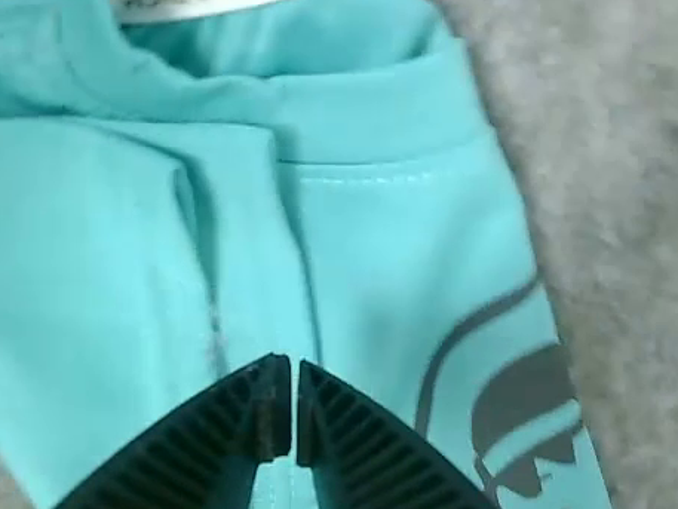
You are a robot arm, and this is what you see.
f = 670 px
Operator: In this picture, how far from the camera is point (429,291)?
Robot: approximately 0.155 m
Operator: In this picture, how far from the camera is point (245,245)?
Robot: approximately 0.150 m
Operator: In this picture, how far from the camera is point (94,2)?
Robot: approximately 0.135 m
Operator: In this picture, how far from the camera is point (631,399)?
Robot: approximately 0.196 m
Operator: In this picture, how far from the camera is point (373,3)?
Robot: approximately 0.145 m
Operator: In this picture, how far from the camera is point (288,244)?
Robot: approximately 0.149 m
